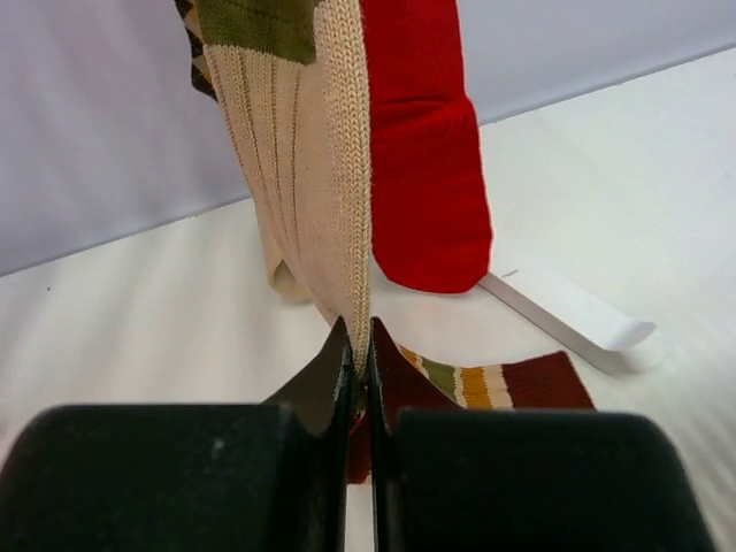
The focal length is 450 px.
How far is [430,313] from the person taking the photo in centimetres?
31.4

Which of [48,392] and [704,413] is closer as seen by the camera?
[704,413]

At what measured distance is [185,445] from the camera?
32 mm

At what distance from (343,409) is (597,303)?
23.5 cm

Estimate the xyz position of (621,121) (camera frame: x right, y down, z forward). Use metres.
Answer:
(0.232, -0.145, 0.411)

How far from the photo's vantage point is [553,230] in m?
0.340

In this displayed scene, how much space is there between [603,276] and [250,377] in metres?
0.250

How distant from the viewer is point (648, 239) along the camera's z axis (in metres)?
0.313

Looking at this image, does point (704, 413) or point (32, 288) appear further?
point (32, 288)

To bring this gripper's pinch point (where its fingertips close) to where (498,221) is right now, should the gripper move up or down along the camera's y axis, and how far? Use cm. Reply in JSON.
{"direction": "up", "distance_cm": 6.4}

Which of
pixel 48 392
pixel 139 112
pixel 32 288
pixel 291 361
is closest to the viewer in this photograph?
pixel 291 361

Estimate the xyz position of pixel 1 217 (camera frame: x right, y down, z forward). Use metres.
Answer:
(-0.385, -0.063, 0.468)

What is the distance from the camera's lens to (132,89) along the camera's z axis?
0.407m

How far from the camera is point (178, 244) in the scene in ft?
1.455

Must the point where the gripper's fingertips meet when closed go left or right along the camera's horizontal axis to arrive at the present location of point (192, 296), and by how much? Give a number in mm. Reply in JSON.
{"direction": "left", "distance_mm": 148}

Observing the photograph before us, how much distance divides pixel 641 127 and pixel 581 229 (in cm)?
14.5

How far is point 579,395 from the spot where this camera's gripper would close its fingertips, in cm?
16.1

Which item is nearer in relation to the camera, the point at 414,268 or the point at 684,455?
the point at 684,455

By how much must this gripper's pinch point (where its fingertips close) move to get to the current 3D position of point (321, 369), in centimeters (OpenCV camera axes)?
(-0.7, 0.2, -4.9)

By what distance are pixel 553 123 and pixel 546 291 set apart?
0.229 metres

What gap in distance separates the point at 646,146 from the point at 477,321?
0.230 metres

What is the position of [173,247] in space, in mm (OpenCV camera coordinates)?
(-193, -30, 442)

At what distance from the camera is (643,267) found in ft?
0.980

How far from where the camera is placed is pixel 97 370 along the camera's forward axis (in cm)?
35.2

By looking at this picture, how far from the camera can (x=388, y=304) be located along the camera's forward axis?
329mm

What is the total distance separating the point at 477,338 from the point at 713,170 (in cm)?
23.5

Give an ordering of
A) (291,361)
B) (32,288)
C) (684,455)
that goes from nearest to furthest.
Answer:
(684,455) < (291,361) < (32,288)
